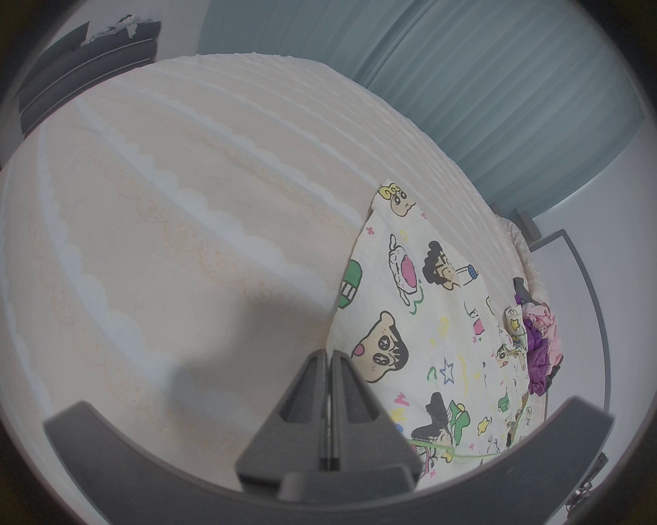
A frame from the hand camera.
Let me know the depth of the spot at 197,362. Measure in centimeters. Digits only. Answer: 6.2
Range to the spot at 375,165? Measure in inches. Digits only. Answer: 8.6
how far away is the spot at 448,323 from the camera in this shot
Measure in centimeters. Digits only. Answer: 14.2
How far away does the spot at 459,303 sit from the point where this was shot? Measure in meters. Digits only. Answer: 0.153
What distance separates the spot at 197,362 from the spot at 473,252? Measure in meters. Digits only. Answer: 0.399
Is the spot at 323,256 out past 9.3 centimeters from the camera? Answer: yep
